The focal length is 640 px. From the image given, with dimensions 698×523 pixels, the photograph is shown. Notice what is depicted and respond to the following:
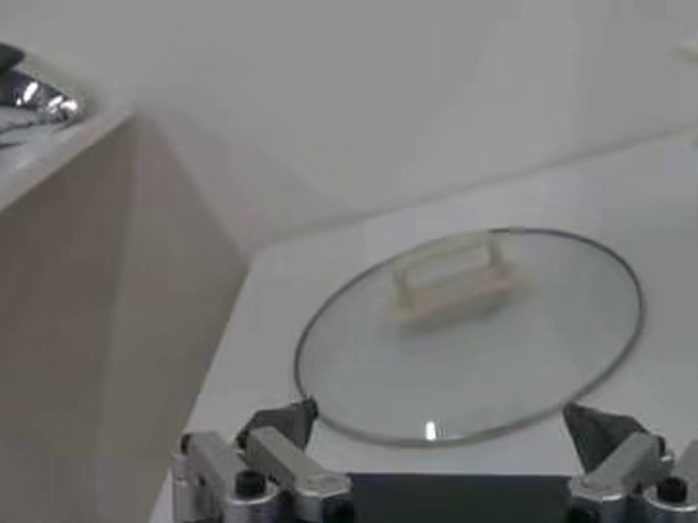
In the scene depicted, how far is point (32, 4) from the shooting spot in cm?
67.9

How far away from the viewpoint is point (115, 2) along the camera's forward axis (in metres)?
0.673

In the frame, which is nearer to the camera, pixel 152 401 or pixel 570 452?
pixel 570 452

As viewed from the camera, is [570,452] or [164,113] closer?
[570,452]

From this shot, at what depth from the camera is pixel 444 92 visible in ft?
2.270

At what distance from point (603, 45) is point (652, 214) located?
8.41 inches

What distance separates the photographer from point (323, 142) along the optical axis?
2.391 feet

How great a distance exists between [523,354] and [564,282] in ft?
0.303

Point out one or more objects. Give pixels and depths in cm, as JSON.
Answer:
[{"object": "cover", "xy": [469, 333], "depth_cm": 48.9}]

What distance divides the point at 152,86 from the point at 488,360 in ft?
1.571

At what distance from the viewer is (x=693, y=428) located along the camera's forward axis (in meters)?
0.343

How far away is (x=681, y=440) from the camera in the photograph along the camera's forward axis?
0.340m

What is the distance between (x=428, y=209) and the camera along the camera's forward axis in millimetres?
724

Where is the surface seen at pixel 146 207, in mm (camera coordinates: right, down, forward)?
(-234, -64, 777)

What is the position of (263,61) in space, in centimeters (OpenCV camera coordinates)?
(-8.9, -21.2, 69.0)

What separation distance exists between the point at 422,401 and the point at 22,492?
0.810 meters

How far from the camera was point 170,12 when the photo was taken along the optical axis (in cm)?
67.3

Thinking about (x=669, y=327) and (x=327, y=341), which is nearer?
(x=669, y=327)
